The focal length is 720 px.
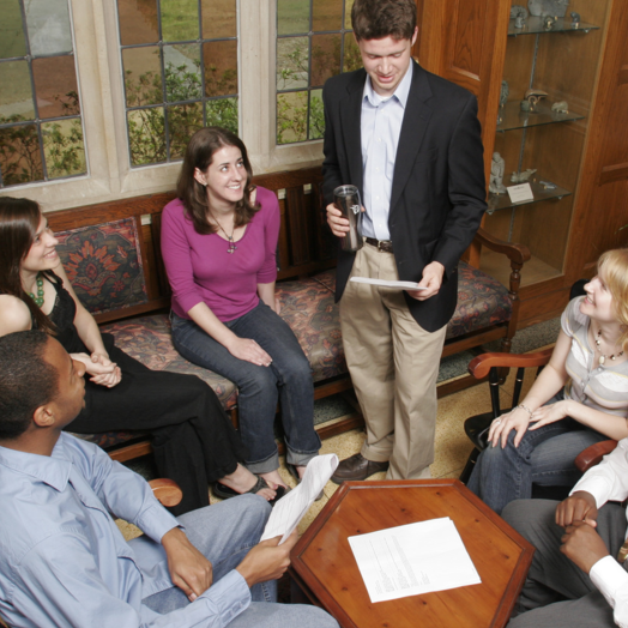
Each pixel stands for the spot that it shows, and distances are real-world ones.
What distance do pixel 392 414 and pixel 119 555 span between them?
54.4 inches

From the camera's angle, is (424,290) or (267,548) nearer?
(267,548)

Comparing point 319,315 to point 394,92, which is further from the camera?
point 319,315

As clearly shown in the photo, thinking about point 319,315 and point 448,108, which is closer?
point 448,108

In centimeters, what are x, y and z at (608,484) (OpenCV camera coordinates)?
(80, 47, 195)

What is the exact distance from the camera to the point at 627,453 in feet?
6.56

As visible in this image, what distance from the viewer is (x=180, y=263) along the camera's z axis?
2674mm

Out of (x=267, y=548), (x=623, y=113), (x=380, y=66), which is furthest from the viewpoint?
(x=623, y=113)

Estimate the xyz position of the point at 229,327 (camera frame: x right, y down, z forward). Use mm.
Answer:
(-333, 54, 2836)

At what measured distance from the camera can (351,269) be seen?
256cm

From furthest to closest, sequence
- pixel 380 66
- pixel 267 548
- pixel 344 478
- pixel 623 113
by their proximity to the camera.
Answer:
pixel 623 113
pixel 344 478
pixel 380 66
pixel 267 548

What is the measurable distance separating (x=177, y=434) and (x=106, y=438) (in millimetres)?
242

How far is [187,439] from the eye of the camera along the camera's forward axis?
2521 mm

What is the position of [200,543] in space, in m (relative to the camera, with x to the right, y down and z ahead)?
(-0.30, 0.61, 1.91)

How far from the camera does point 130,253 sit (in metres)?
2.96

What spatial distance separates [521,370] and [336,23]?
1822mm

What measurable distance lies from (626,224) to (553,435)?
6.84 feet

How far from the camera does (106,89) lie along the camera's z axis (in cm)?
290

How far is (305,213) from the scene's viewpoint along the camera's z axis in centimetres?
333

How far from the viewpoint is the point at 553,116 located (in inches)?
144

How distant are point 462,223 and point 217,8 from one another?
1503 mm

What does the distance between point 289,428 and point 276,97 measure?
60.5 inches

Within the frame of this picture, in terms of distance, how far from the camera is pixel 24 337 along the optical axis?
1463 mm
